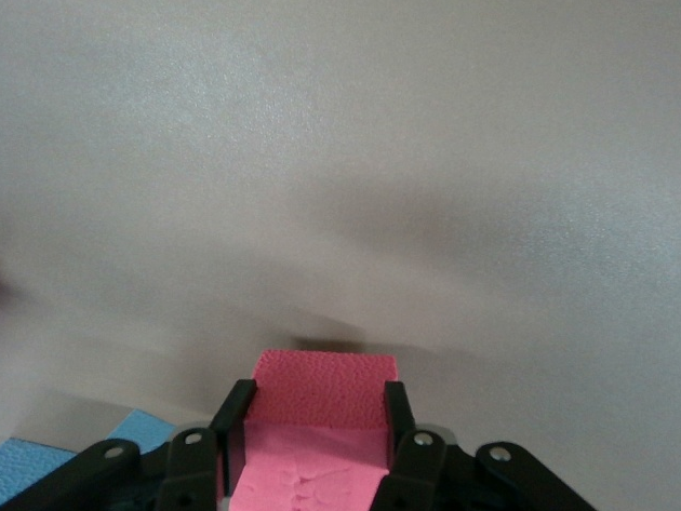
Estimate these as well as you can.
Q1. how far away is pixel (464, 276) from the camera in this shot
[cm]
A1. About 20.5 cm.

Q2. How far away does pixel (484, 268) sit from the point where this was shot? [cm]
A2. About 20.3 cm.

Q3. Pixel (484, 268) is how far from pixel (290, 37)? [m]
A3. About 0.141 m.

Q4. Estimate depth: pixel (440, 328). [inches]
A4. About 8.3 in.

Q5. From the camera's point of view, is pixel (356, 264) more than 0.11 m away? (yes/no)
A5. Yes.

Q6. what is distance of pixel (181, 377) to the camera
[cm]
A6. About 22.8 cm.

